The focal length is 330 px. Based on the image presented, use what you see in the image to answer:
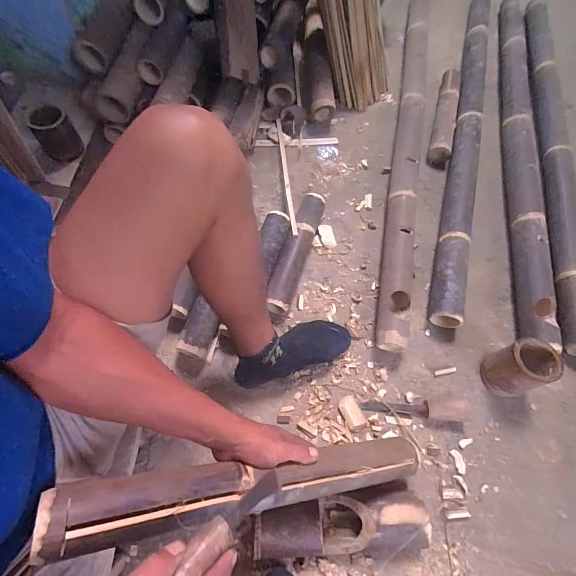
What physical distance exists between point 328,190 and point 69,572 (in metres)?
0.849

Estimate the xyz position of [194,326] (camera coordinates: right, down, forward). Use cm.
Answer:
(-17.7, 7.2, 62.1)

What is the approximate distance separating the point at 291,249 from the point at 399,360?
0.329 metres

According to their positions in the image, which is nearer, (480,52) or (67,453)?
(67,453)

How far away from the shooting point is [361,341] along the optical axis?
0.698 metres

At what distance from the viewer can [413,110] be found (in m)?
0.927

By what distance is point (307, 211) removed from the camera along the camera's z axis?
76.1 cm

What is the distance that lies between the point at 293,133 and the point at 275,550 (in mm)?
998

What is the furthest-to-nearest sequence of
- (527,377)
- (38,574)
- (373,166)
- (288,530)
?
(373,166) > (527,377) > (288,530) > (38,574)

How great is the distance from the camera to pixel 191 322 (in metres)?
0.621

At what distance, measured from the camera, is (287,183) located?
808 mm

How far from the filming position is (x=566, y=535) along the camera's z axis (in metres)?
0.577

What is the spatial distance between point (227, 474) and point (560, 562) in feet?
2.025

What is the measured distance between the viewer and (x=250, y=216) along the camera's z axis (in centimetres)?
41.9

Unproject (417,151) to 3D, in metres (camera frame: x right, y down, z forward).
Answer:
(0.349, -0.371, 0.886)

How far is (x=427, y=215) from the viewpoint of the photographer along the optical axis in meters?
0.851

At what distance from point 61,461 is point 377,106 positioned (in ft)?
3.805

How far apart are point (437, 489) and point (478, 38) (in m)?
1.335

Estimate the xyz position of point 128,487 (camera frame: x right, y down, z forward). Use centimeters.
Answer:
(-16.4, 20.6, 33.8)

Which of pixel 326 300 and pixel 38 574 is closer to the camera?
pixel 38 574

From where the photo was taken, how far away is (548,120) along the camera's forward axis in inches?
37.99

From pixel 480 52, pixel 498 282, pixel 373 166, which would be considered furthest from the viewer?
pixel 480 52
